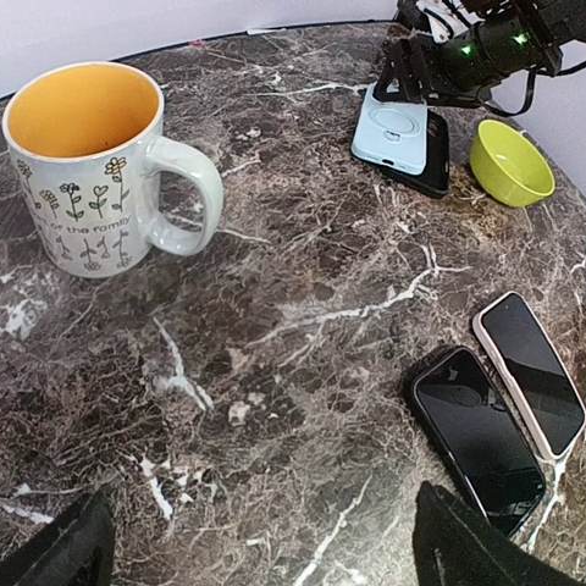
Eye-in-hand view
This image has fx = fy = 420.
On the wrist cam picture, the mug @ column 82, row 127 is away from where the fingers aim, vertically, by 3 in up.
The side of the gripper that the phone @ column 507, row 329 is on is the right.
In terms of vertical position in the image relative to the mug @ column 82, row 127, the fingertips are further down.
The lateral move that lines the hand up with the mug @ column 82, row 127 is 4 in left.
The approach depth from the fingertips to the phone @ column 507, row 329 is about 9 in.
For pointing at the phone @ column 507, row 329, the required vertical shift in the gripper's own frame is down.
